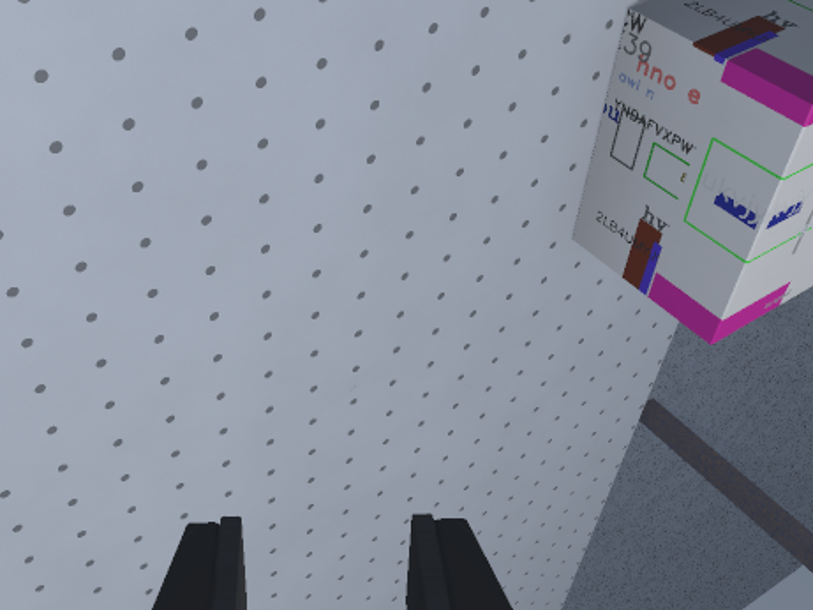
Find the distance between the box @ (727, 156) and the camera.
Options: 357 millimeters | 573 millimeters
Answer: 357 millimeters
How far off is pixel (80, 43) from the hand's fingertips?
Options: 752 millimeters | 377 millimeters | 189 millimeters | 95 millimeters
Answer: 189 millimeters
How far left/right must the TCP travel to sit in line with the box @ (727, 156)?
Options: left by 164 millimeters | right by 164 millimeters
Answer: right by 164 millimeters
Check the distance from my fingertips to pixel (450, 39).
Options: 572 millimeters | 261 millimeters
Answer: 261 millimeters
